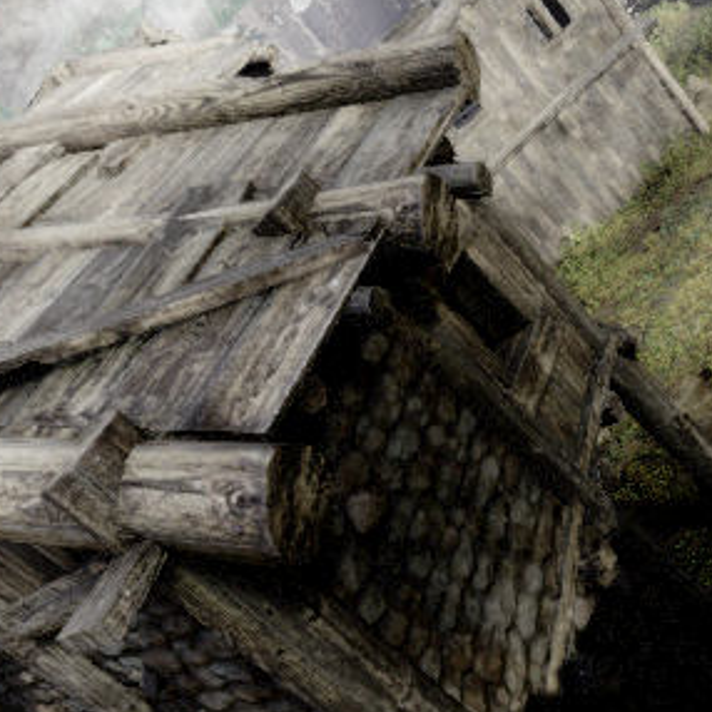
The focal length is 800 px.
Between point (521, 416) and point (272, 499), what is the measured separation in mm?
3225

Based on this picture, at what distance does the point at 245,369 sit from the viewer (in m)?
4.52

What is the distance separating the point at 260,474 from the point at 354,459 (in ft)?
5.53

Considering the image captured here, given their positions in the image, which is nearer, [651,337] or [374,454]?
[374,454]

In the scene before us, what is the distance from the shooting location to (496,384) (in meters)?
6.20

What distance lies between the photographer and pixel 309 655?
4.11 metres

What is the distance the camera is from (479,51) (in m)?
17.7

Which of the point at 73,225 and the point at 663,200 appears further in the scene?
the point at 663,200

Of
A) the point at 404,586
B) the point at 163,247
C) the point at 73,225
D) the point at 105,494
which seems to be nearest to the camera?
the point at 105,494

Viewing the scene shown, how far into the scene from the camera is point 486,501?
576cm

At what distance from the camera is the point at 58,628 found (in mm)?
5254

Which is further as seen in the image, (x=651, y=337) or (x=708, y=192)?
(x=708, y=192)

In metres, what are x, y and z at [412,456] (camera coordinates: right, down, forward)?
(0.39, 0.74, 5.48)

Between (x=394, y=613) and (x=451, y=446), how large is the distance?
4.85ft

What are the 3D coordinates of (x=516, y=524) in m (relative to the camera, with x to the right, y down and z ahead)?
(1.22, 1.30, 5.84)

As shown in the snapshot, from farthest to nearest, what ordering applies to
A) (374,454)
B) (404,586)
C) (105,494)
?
(374,454)
(404,586)
(105,494)

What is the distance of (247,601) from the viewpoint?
401 cm

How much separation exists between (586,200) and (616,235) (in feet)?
4.55

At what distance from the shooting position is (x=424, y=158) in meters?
6.07

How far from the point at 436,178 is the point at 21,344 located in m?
2.94

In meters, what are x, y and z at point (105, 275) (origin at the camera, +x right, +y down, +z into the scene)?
(-1.85, -0.53, 6.16)

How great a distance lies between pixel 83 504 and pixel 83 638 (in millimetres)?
649

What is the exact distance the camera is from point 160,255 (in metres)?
5.91
